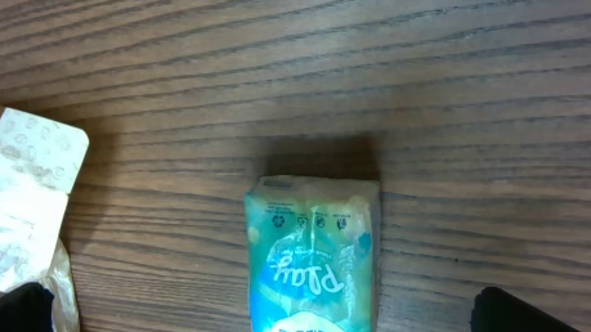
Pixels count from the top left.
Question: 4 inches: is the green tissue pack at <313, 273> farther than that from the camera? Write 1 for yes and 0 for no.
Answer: 1

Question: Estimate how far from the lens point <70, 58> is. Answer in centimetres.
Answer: 19.4 centimetres

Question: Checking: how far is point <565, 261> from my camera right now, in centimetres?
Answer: 17.1 centimetres

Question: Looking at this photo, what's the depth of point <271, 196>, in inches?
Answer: 5.8 inches

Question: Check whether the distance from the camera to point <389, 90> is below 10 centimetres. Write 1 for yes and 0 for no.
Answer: 0

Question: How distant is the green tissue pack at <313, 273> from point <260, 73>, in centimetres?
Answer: 8.6 centimetres

